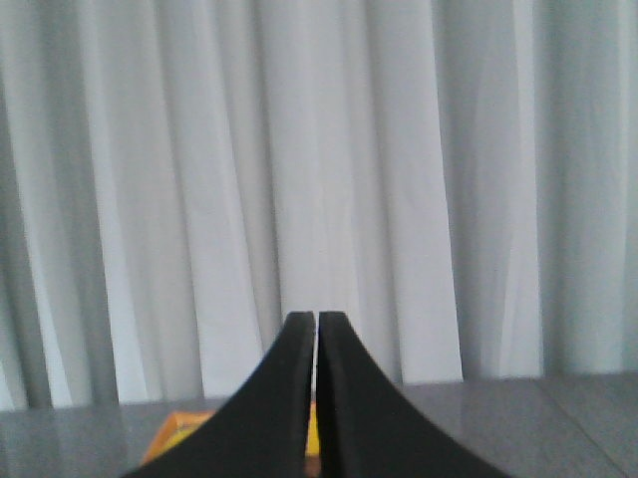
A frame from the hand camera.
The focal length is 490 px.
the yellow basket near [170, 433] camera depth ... 57 cm
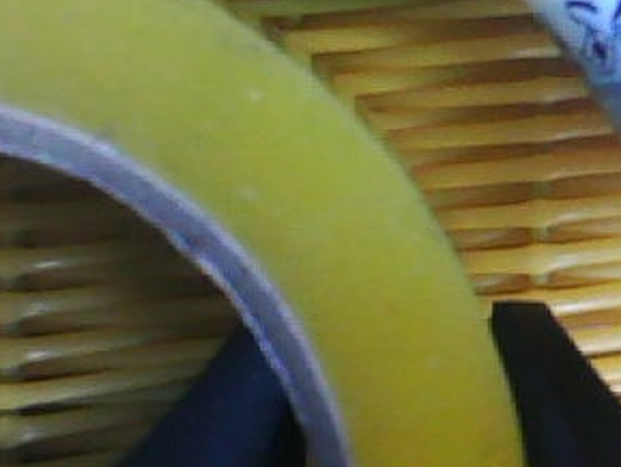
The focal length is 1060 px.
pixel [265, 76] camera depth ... 9 cm
